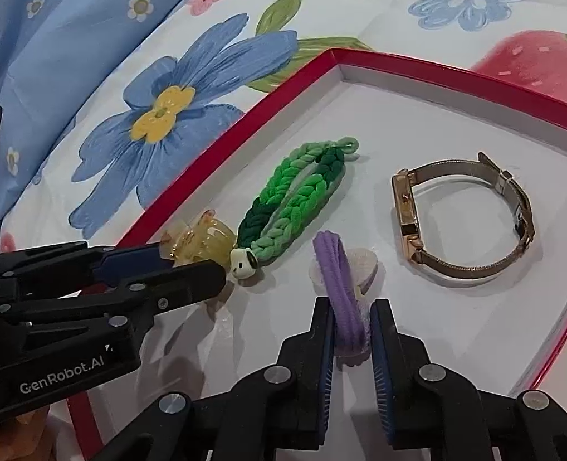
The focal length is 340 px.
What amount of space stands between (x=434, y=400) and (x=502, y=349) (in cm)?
5.3

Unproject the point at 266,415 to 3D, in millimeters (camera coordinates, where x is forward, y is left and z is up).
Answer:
(68, 5, -41)

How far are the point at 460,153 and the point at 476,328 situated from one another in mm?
87

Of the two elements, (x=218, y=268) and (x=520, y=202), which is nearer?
(x=520, y=202)

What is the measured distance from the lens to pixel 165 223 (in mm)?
215

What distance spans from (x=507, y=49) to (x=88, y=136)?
450 mm

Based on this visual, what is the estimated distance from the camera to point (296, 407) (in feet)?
0.243

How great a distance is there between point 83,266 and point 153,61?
346 mm

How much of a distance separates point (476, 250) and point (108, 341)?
0.140 metres

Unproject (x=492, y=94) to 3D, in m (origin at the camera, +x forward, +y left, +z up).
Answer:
(0.140, -0.103, 0.070)

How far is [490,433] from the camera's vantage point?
0.057 metres

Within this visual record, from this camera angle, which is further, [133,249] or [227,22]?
[227,22]

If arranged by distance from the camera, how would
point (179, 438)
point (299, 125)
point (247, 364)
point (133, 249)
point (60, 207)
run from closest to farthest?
1. point (179, 438)
2. point (247, 364)
3. point (133, 249)
4. point (299, 125)
5. point (60, 207)

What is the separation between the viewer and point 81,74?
0.427 meters

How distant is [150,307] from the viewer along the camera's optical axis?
12.9 centimetres

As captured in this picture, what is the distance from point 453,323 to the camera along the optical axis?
0.114 metres

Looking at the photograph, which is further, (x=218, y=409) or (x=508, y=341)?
(x=508, y=341)

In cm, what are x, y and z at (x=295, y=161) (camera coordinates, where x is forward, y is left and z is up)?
(18.4, -0.6, 3.7)

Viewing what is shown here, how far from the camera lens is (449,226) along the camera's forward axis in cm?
13.5

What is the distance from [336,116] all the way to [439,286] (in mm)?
129

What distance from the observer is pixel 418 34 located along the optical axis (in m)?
0.216

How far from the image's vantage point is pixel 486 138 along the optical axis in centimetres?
14.5

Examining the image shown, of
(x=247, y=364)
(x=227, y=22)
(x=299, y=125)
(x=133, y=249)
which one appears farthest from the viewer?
(x=227, y=22)
